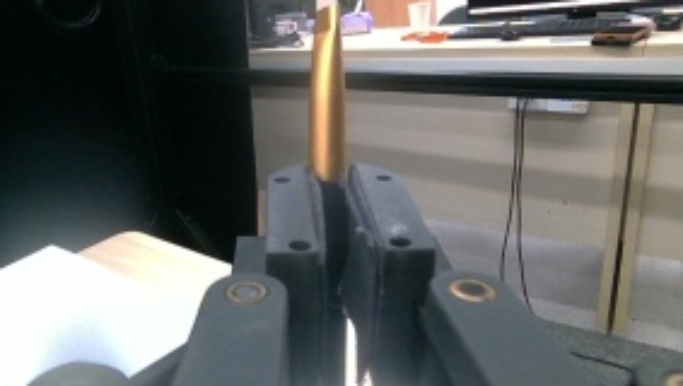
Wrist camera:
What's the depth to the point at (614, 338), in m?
Somewhere near 1.448 m.
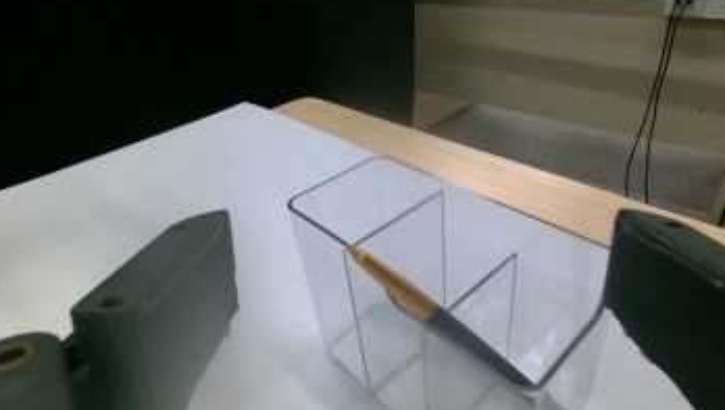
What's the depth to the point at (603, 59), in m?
Somewhere near 1.258 m.
